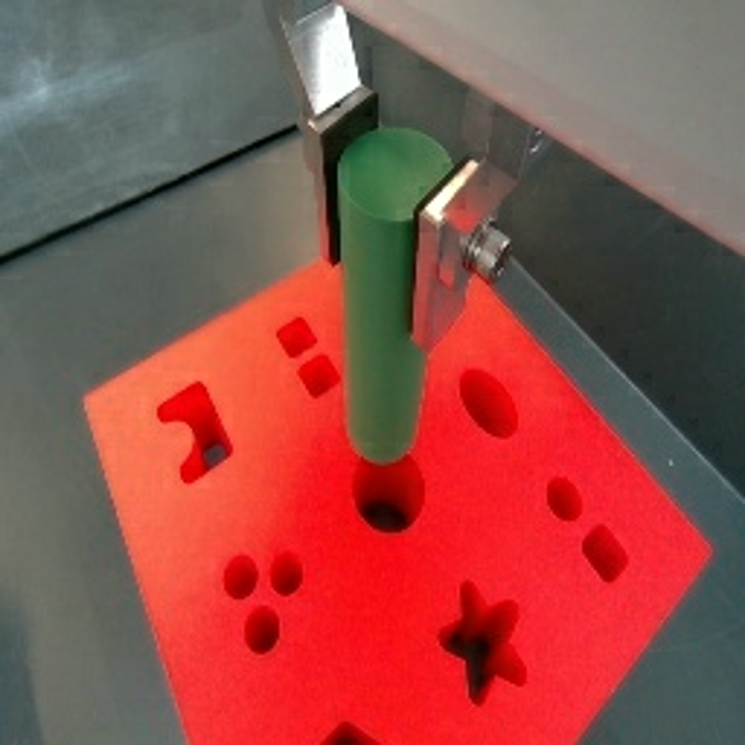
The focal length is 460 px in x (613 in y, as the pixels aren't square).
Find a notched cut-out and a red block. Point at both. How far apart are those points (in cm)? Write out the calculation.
Notched cut-out: pixel (193, 408), depth ≈ 25.2 cm
Red block: pixel (502, 580), depth ≈ 20.4 cm
Gap across the image ≈ 16.6 cm
Depth gap = 25.2 − 20.4 = 4.8 cm
Total distance = √(gap across the image² + depth gap²) = √(16.6² + 4.8²) = 17.3 cm
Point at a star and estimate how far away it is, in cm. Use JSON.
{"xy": [481, 635], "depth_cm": 22.0}
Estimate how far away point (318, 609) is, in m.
0.19
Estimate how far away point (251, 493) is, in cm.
21.7
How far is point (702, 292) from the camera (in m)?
0.28
